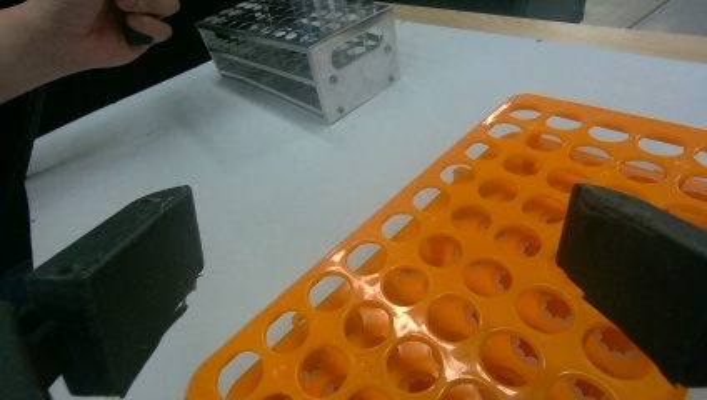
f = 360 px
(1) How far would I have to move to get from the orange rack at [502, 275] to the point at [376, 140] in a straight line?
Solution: 7.4 in
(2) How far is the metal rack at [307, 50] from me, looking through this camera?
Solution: 11.7 in
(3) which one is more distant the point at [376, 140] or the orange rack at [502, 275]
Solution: the point at [376, 140]
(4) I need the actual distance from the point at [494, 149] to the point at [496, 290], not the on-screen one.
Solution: 3.3 in
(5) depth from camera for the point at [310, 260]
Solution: 9.0 in
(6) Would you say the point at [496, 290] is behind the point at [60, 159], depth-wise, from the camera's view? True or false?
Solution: false
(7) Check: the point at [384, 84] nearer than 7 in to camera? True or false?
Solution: false
